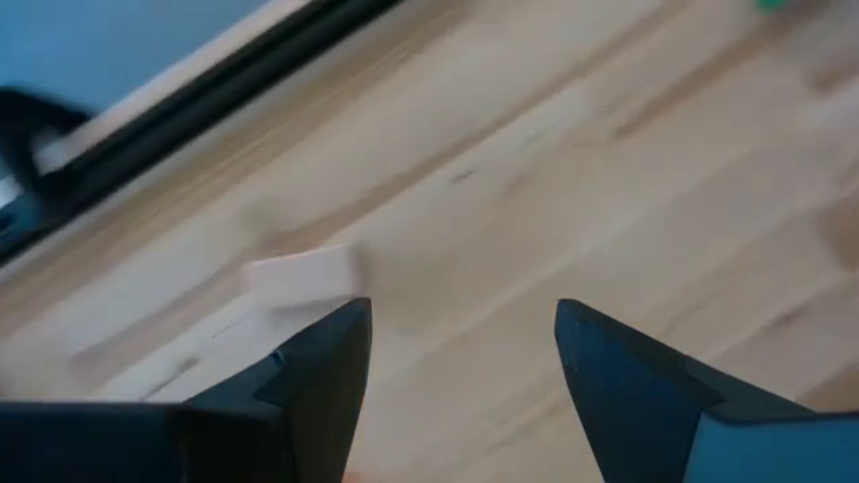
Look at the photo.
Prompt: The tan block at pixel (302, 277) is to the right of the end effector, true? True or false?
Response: false

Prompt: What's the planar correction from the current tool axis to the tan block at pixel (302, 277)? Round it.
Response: Left: 3 in and down: 2 in.

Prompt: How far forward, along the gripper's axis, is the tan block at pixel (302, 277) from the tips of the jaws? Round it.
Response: 5 in.

